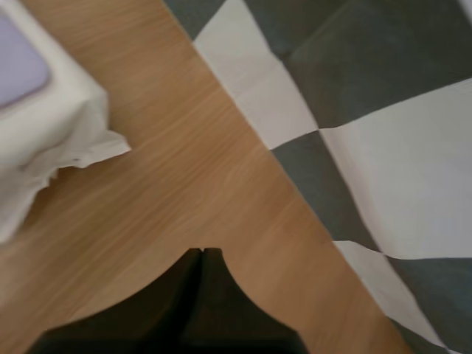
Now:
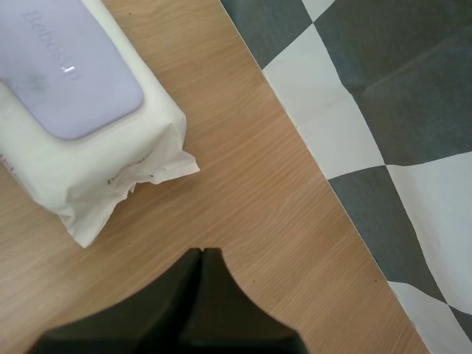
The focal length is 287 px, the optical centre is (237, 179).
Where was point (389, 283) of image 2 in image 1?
[334, 242]
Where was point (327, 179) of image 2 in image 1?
[269, 149]
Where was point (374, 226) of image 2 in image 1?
[316, 191]
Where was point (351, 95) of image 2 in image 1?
[281, 62]
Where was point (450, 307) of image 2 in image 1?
[386, 256]
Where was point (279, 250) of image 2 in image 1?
[226, 223]
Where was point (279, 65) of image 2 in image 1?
[208, 35]
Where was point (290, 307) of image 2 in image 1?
[242, 277]
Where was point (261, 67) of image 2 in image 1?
[191, 39]
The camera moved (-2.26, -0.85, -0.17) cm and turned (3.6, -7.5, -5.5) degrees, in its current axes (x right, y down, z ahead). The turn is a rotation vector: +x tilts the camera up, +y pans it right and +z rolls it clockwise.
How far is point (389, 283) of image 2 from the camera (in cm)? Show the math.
In image 1: (334, 242)
Lens distortion: small
Corrected for the turn = (334, 242) rotated by (-3.6, 7.5, 5.5) degrees = (372, 277)
Shift in x = 372 - 389 = -17 px
Pixels from centre = 372 - 237 = 135 px
Depth = (focal length * move right - pixels from centre * move ahead) / shift = (287 * (-2.26) - 135 * (-0.17)) / (-17) = (-648.62 - (-22.95)) / (-17) = -625.67 / (-17) = 36.8 cm
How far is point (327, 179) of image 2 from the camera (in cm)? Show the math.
In image 1: (269, 149)
Lens distortion: small
Corrected for the turn = (269, 149) rotated by (-3.6, 7.5, 5.5) degrees = (309, 172)
Shift in x = 309 - 327 = -18 px
Pixels from centre = 309 - 237 = 72 px
Depth = (focal length * move right - pixels from centre * move ahead) / shift = (287 * (-2.26) - 72 * (-0.17)) / (-18) = (-648.62 - (-12.24)) / (-18) = -636.38 / (-18) = 35.4 cm
